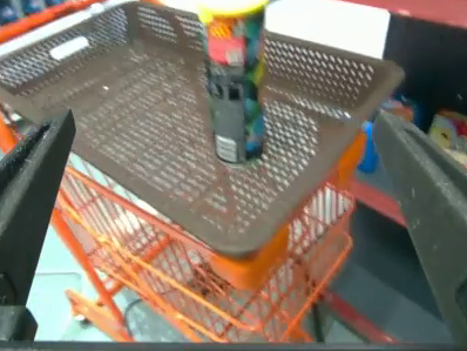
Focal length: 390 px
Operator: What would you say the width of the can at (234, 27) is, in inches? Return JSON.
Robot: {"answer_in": 2.3}
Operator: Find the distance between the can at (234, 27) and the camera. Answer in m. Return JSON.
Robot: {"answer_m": 0.348}
